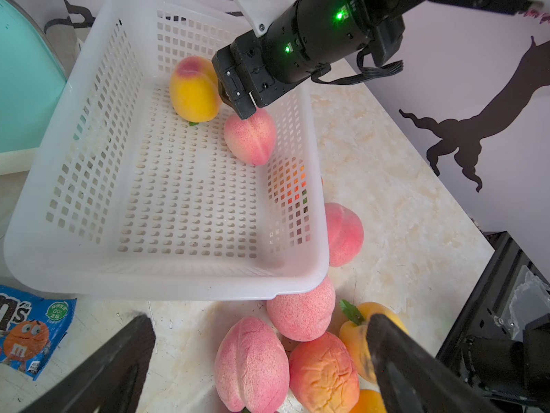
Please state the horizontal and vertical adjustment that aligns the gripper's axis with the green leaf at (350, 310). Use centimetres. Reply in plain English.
Move 12.4 centimeters right and 17.6 centimeters down.
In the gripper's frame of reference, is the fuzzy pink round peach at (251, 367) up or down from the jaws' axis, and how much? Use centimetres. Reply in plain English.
Offset is 13.4 centimeters down.
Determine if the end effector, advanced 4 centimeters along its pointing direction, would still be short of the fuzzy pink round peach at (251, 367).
yes
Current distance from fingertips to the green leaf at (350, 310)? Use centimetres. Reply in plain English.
Looks like 26.1 centimeters.
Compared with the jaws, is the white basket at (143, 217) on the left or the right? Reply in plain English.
Looks like left.
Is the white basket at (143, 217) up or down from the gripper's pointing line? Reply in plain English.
Move the gripper down.
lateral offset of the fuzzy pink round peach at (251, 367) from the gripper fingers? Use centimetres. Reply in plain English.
That's 0.5 centimeters left.
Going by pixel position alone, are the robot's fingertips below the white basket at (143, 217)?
Yes.
